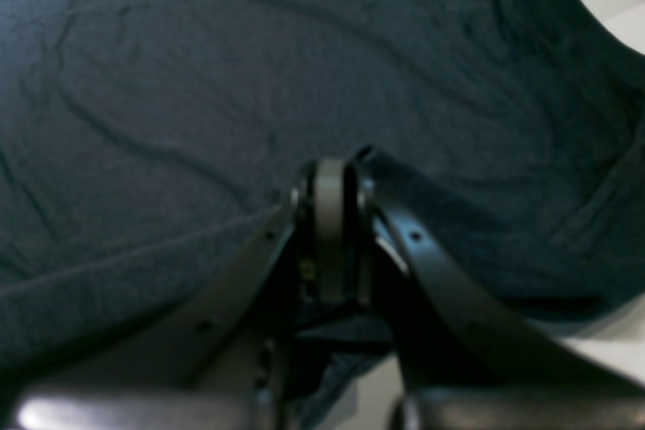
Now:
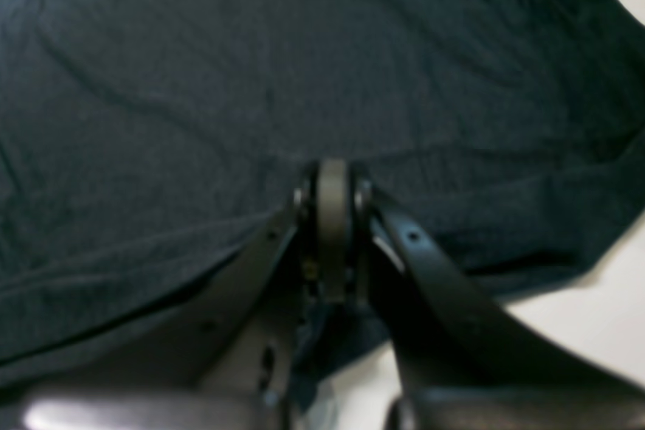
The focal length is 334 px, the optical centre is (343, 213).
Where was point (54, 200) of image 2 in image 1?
[83, 245]
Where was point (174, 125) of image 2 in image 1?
[187, 171]
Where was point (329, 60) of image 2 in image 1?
[326, 102]
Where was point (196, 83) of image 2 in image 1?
[205, 131]
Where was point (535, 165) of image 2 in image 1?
[522, 192]
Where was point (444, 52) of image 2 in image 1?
[432, 87]
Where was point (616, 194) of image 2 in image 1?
[600, 217]
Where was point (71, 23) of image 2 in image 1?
[93, 81]
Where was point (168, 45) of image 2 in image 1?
[180, 97]
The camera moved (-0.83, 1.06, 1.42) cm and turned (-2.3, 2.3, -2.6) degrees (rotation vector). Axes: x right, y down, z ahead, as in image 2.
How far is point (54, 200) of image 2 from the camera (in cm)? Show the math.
Same point in image 1: (83, 245)
Lens distortion: small
Corrected for the turn = (83, 245) rotated by (2.3, -2.3, 2.6) degrees = (60, 220)
Disparity in y = 220 - 200 = 20 px
Pixels from centre = 220 - 213 = 7 px
Depth = (focal length * move down - pixels from centre * move ahead) / disparity = (334 * 1.06 - 7 * 1.42) / 20 = (354.04 - 9.94) / 20 = 344.1 / 20 = 17.2 cm
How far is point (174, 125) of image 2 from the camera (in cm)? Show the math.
Same point in image 1: (187, 171)
Lens distortion: small
Corrected for the turn = (187, 171) rotated by (2.3, -2.3, 2.6) degrees = (172, 149)
Disparity in y = 149 - 125 = 24 px
Pixels from centre = 149 - 213 = -64 px
Depth = (focal length * move down - pixels from centre * move ahead) / disparity = (334 * 1.06 - (-64) * 1.42) / 24 = (354.04 - (-90.88)) / 24 = 444.92 / 24 = 18.5 cm
